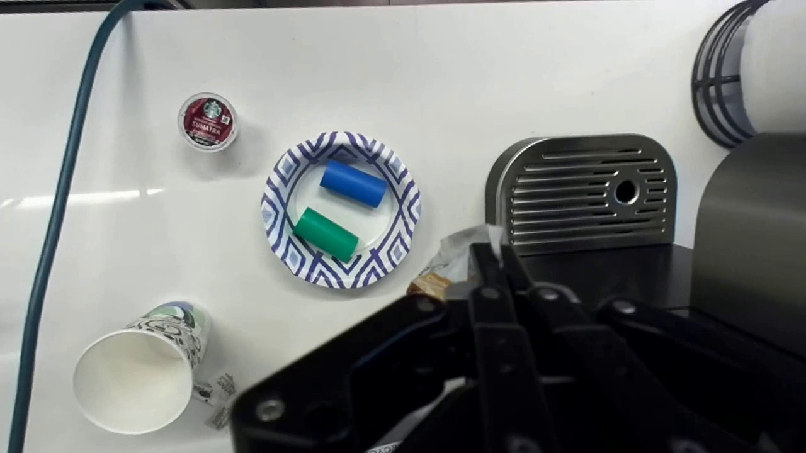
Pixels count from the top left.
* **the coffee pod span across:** 48 mm
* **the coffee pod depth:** 399 mm
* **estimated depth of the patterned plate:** 456 mm
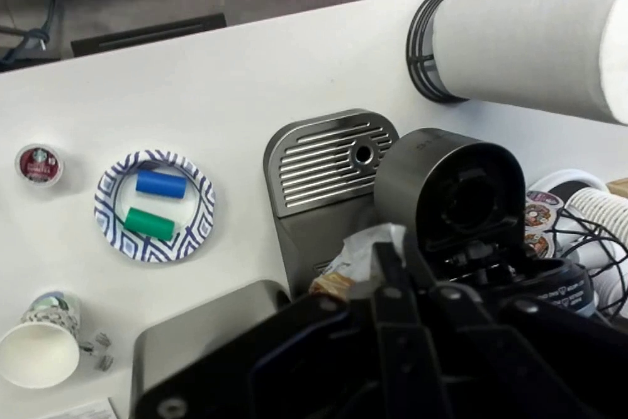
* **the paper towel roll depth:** 471 mm
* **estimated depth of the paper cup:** 593 mm
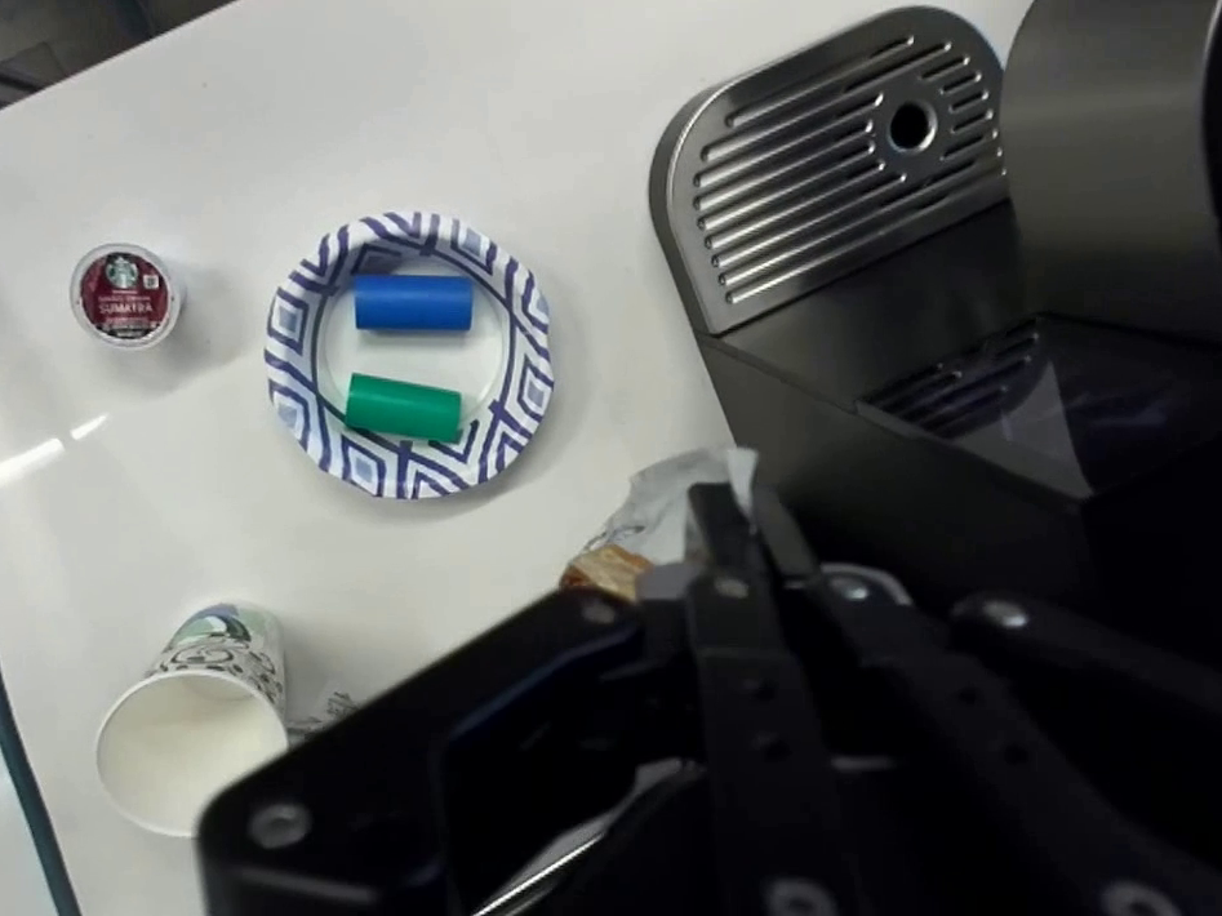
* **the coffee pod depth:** 453 mm
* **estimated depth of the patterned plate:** 491 mm
